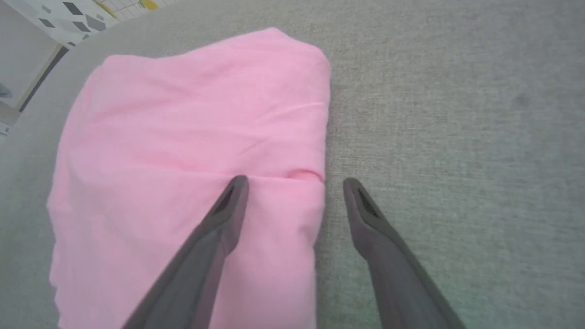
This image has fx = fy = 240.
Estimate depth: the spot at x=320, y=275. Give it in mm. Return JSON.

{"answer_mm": 109}

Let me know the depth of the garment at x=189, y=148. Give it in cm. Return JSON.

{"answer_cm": 12.3}

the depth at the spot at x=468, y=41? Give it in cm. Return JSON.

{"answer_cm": 13.0}

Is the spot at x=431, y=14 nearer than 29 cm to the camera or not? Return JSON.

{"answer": true}

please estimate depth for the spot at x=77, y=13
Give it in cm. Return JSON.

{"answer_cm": 102.1}

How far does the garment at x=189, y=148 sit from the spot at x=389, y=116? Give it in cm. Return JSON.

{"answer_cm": 10.6}

